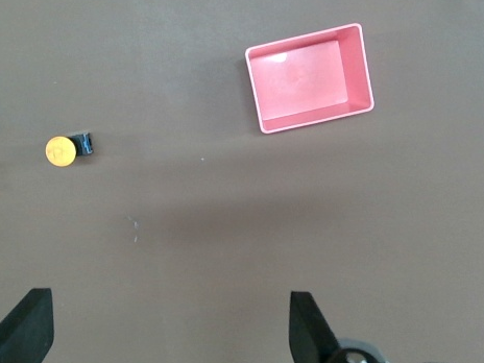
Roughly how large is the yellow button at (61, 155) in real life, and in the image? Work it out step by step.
Actual span ~ 3.7 cm
Edge pixels: (61, 137), (61, 166)
Apparent span = 166 - 137 = 29 px
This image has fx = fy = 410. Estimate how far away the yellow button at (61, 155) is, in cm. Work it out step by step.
Distance = focal length * actual span / apparent span = 410 * 3.7 / 29 = 52.3 cm
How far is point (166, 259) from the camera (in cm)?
61.6
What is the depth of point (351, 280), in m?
0.611
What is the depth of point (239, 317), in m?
0.627
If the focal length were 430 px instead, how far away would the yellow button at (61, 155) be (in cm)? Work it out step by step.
Distance = focal length * actual span / apparent span = 430 * 3.7 / 29 = 54.9 cm
